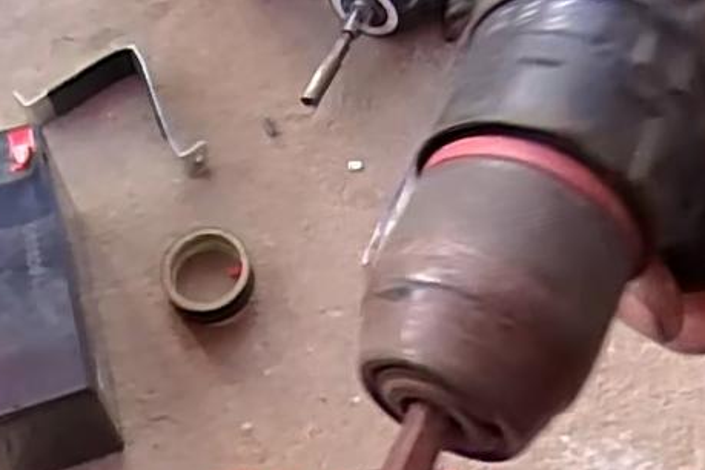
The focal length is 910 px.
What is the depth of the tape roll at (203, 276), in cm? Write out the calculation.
Edges: (207, 228), (207, 324)
Actual size: about 5.4 cm
Size in pixels = 324 - 228 = 96 px
Depth = focal length * actual size / size in pixels = 910 * 5.4 / 96 = 51.2 cm
